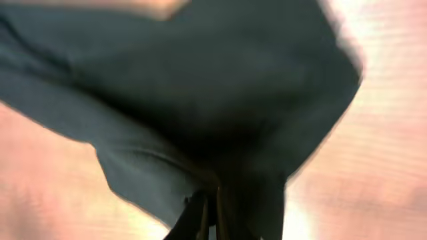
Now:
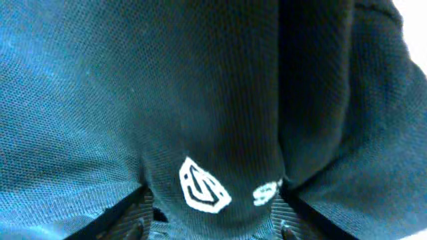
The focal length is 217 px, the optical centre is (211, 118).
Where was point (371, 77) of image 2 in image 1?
[279, 188]
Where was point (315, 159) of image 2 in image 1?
[259, 211]
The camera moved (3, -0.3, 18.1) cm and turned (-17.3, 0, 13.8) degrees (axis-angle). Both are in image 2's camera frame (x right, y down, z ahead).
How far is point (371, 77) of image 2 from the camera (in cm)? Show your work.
Same point in image 1: (279, 188)
Lens distortion: small
Corrected for the turn = (279, 188) rotated by (17.3, 0, -13.8) degrees = (283, 104)
Parallax in x = 283 − 371 = -88 px
Pixels from centre = 283 − 211 = 72 px
Depth = (focal length × move right − pixels from centre × move ahead) ÷ parallax = (217 × 3 − 72 × 18.1) ÷ (-88) = (651 − 1303.2) ÷ (-88) = -652.2 ÷ (-88) = 7.4 cm
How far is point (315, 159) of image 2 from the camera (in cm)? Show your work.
Same point in image 1: (259, 211)
Lens distortion: small
Corrected for the turn = (259, 211) rotated by (17.3, 0, -13.8) degrees = (268, 128)
Parallax in x = 268 − 315 = -47 px
Pixels from centre = 268 − 211 = 57 px
Depth = (focal length × move right − pixels from centre × move ahead) ÷ parallax = (217 × 3 − 57 × 18.1) ÷ (-47) = (651 − 1031.7) ÷ (-47) = -380.7 ÷ (-47) = 8.1 cm
